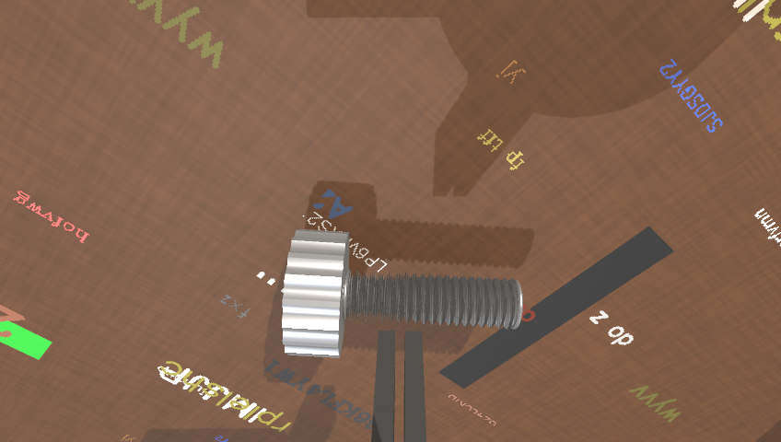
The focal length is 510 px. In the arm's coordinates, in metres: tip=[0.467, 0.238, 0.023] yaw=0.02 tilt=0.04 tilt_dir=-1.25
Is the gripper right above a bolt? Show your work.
Bolt: pixel (406, 296)
Going straight down, the gripper lands at: (399, 228)
Offset right in the image ≈ 0.002 m
Offset up in the image ≈ -0.010 m
Image right, in the arm's axes = (cos(yaw), sin(yaw)) = (cos(0.02), sin(0.02)) = (1.000, 0.020)
Image up, in the arm's axes = (-sin(yaw), cos(yaw)) = (-0.020, 1.000)
Move = offset right · image right + offset up · image up = 0.002 · (1.000, 0.020) + (-0.010) · (-0.020, 1.000) = (0.002, -0.010) m
New position = tip + move = (0.467, 0.238) + (0.002, -0.010) = (0.469, 0.228) m
Length of the move = √(0.002² + (-0.010)²) = 0.010 m
Lined up (within 0.02 m)? 0.010 < 0.02, so yes
